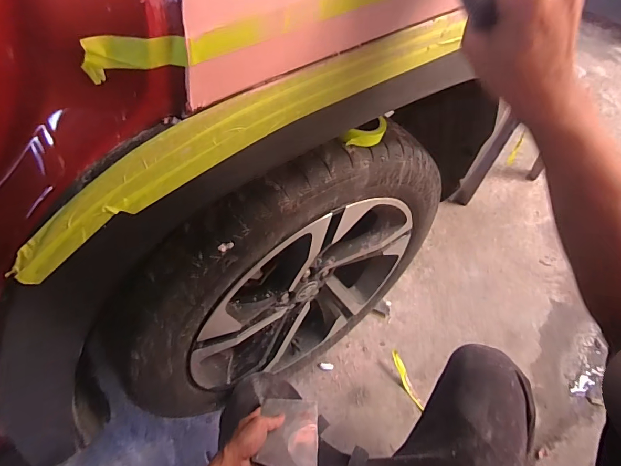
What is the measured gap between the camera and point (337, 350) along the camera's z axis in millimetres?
1032

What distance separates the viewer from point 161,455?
84.5cm

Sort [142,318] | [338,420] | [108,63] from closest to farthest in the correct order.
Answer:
[108,63] < [142,318] < [338,420]

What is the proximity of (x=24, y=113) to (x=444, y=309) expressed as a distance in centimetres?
111.8

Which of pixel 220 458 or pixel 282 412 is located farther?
pixel 282 412

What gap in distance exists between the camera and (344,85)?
338mm

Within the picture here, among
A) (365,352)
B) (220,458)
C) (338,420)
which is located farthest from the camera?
(365,352)

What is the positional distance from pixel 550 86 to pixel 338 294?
61.5 centimetres

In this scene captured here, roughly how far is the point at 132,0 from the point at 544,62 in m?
0.275

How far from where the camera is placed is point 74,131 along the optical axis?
296 mm

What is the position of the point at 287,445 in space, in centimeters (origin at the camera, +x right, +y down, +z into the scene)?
(-3.7, 33.1, 61.7)

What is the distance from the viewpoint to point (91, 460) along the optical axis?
815mm

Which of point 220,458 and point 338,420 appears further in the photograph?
point 338,420

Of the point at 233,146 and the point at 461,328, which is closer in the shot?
the point at 233,146

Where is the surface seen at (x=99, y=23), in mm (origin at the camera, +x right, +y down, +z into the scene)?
(-130, -129, 223)

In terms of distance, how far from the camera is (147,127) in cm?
26.8

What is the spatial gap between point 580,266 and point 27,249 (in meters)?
0.443

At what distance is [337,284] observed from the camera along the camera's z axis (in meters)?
0.805

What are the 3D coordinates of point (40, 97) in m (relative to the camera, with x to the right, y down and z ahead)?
(-0.181, -0.091, 0.245)

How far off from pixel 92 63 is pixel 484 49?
0.276 m

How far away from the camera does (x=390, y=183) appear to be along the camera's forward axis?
22.66 inches

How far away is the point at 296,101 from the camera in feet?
1.029

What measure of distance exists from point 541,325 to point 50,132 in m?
1.264
